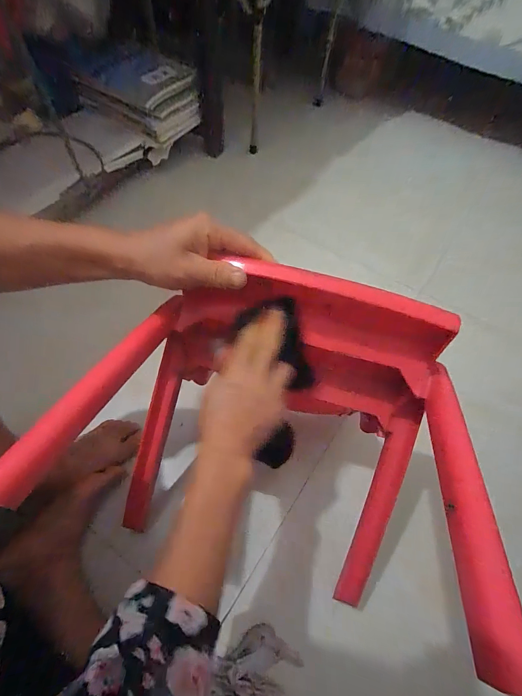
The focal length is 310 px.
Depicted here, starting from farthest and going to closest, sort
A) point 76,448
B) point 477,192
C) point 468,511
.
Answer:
point 477,192, point 76,448, point 468,511

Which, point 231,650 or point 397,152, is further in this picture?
point 397,152

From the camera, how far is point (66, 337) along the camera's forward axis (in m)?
0.66

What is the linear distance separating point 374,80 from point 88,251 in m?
1.32

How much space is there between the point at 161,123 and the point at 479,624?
1.11 meters

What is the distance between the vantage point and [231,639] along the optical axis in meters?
0.35

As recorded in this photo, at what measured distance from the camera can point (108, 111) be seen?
916 mm

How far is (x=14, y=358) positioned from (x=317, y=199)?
1070 millimetres

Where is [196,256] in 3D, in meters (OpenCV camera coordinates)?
(-0.058, -0.069, 0.281)

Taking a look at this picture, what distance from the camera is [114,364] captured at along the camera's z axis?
0.872 ft

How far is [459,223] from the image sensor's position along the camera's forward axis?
46.67 inches

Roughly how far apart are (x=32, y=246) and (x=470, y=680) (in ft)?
2.41

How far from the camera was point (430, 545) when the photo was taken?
0.45 metres

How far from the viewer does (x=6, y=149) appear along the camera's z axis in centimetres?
87.1

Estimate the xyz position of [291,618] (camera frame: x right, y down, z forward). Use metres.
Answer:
(0.044, 0.404, 0.380)

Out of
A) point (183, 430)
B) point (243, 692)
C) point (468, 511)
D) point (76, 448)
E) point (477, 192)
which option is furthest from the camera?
point (477, 192)

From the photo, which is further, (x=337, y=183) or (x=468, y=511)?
(x=337, y=183)

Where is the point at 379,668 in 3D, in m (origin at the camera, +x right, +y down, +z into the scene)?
(0.163, 0.450, 0.352)

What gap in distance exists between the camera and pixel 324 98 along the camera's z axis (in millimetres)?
1340

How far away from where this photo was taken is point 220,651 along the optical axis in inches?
13.47

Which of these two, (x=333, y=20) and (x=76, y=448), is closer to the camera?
(x=76, y=448)

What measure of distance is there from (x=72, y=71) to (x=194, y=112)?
303 millimetres

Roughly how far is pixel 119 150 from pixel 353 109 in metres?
0.85
